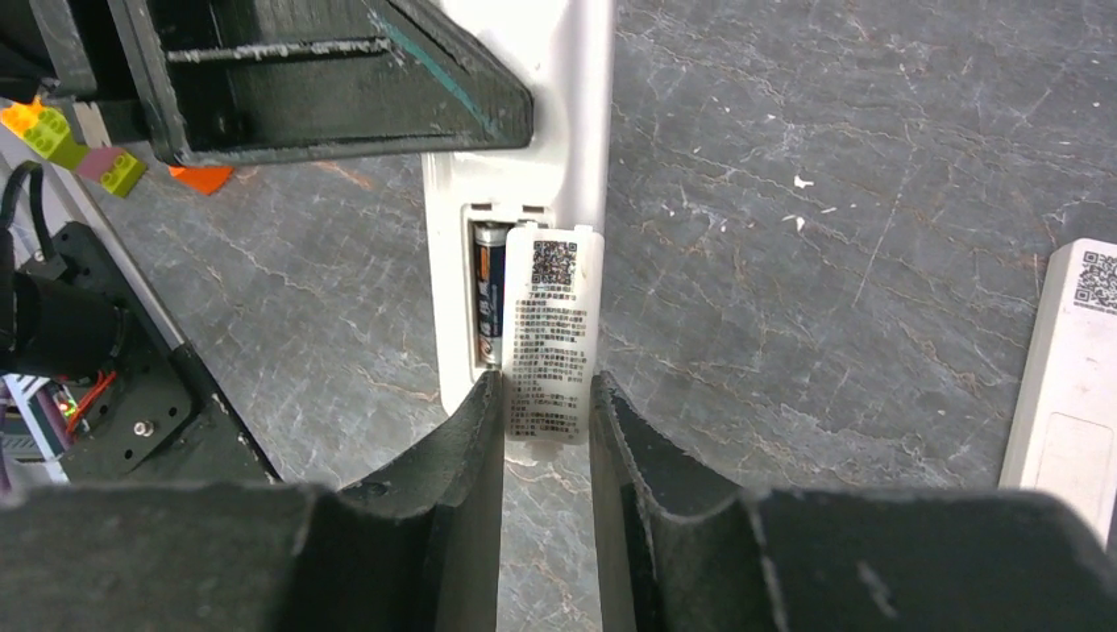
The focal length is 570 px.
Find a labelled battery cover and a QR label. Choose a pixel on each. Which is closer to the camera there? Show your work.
Labelled battery cover: at (552, 270), depth ~ 14.0 cm
QR label: at (1095, 292), depth ~ 26.6 cm
Depths: 14.0 < 26.6
Closer to the camera: labelled battery cover
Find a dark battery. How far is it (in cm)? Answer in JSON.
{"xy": [490, 233], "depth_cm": 15.0}
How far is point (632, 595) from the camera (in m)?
0.066
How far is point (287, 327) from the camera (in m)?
0.378
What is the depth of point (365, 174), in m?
0.393
